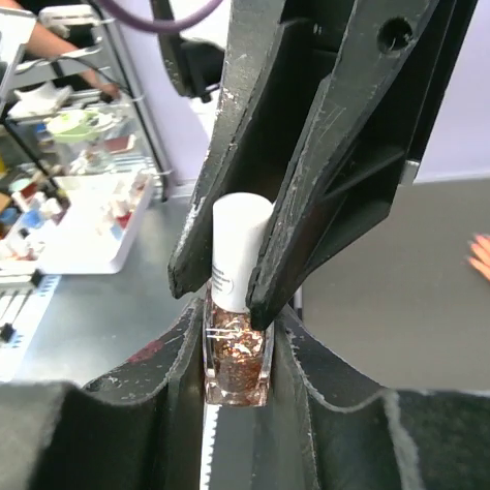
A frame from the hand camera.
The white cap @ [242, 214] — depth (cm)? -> 9.9
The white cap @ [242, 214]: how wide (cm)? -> 1.2
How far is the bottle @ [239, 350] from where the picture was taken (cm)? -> 11.3
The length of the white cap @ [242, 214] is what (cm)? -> 3.2
